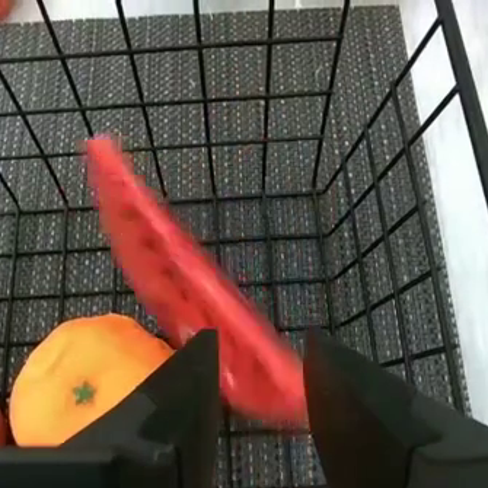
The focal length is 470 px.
Is the orange fruit at column 96, row 356 closer to the image's right edge than to its left edge?
no
To get the orange fruit at column 96, row 356 more centred, should the arm rotate the camera a bit left?
yes
